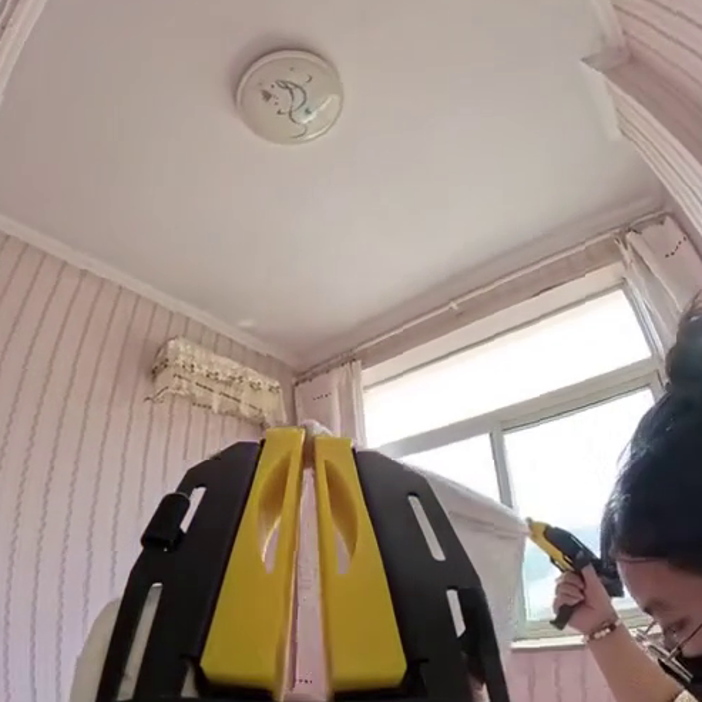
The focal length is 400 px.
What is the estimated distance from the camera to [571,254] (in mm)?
2393

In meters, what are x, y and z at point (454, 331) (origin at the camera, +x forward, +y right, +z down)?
(2.725, 0.710, -0.148)

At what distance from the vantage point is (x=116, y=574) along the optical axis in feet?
5.571

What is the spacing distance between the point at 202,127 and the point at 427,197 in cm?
124.0

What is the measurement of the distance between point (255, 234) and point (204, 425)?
4.212 ft

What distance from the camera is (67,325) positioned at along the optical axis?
214.0 cm

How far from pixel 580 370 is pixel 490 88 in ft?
5.641

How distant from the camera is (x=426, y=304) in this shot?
112.93 inches

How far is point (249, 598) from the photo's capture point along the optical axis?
2.47 inches

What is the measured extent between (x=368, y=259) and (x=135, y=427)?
70.31 inches

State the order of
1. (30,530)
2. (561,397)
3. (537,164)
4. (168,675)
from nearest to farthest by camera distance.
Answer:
(168,675) < (30,530) < (537,164) < (561,397)

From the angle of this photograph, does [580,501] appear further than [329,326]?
No

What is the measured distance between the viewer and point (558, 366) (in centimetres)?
247.2

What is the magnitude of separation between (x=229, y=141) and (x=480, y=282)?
1.790 meters

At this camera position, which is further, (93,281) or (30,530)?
(93,281)

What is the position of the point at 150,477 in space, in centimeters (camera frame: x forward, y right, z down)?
(211.1, -119.6, 72.1)

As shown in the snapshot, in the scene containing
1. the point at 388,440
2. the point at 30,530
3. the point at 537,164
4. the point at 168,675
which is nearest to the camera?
the point at 168,675

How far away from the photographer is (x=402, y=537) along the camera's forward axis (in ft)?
0.263

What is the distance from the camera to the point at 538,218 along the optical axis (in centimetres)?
229.9

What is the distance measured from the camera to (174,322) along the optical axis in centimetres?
275.8

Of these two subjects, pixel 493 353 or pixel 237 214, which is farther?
pixel 493 353

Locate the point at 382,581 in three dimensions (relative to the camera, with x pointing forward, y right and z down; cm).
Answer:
(6.9, 0.7, 4.4)

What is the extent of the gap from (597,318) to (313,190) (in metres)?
1.939
